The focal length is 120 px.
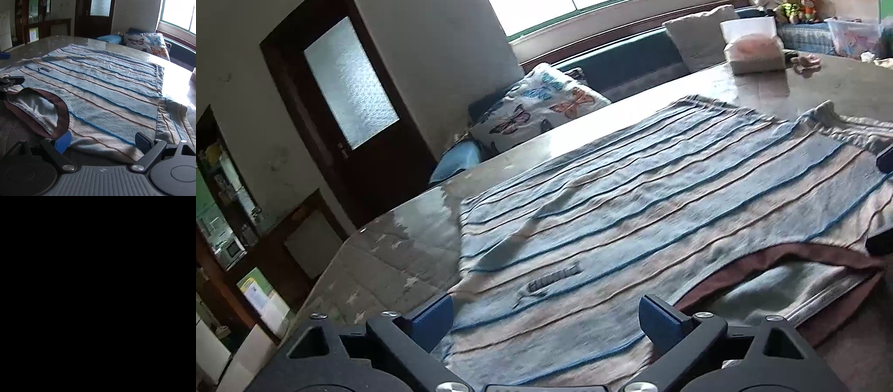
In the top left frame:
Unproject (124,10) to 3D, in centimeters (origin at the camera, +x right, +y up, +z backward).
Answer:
(42.7, 152.6, -158.1)

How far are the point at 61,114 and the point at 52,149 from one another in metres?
0.118

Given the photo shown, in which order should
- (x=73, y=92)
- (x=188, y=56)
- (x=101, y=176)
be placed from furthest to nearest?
(x=188, y=56) > (x=73, y=92) > (x=101, y=176)

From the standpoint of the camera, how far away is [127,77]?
0.316 metres

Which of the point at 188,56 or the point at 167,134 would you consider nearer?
the point at 167,134

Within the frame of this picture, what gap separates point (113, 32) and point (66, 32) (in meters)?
1.158

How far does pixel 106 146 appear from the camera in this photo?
0.474 feet

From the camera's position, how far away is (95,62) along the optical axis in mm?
381

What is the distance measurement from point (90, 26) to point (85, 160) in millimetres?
2651

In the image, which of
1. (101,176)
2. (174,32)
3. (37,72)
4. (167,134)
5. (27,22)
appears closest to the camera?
(101,176)

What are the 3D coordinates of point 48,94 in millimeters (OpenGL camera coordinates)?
(-101, 9, -224)

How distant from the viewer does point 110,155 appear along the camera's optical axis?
0.134 m

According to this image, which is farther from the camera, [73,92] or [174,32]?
[174,32]

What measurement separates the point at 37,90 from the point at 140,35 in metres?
1.642

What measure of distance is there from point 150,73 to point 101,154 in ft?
0.990

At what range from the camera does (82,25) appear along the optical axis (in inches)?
90.26

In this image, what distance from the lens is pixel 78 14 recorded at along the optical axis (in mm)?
2061

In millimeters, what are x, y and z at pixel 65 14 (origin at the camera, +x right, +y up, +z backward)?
(-754, 1891, -2106)

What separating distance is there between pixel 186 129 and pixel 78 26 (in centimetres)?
271.3

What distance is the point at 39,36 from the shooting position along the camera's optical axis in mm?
2770

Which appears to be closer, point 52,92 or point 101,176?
point 101,176

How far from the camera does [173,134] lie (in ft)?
0.508

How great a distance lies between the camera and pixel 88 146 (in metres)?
0.143
